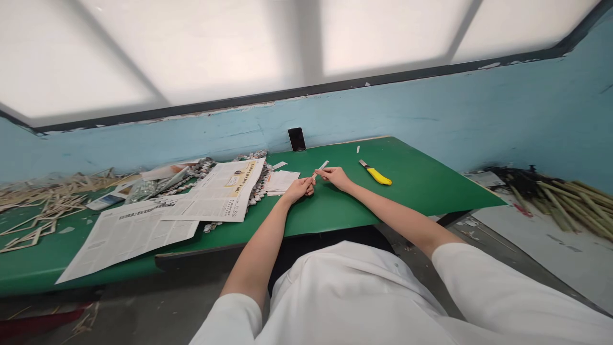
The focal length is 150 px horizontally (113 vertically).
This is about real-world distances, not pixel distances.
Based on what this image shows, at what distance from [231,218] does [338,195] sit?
38.2 centimetres

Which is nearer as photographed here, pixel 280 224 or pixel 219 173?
pixel 280 224

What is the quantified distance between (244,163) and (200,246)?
456mm

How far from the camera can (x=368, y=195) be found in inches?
17.80

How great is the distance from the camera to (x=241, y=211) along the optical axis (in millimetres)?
503

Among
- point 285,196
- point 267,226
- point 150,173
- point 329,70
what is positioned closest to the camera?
point 267,226

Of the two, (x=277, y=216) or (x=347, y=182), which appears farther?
(x=347, y=182)

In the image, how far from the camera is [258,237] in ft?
1.274

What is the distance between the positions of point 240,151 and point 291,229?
67.7cm

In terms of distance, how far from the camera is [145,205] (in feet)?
1.893

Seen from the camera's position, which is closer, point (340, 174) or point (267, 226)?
point (267, 226)

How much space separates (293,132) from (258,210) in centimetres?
56.3

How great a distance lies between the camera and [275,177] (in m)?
0.666

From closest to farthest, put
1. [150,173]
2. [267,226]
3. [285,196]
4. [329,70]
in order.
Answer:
[267,226], [285,196], [329,70], [150,173]

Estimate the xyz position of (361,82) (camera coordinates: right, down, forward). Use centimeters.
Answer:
(26.4, -54.1, 67.2)

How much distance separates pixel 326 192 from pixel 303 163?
26.7 centimetres

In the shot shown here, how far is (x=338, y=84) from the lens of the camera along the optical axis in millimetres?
666

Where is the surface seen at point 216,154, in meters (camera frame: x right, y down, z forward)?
(-0.523, -0.146, 0.893)

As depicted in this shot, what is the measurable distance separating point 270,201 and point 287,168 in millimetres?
246

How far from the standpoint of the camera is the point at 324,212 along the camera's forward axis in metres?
0.496

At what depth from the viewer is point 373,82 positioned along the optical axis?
0.672m

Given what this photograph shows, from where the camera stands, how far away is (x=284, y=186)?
24.36 inches

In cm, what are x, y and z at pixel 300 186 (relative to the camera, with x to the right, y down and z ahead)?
(-1.0, 6.5, 50.4)
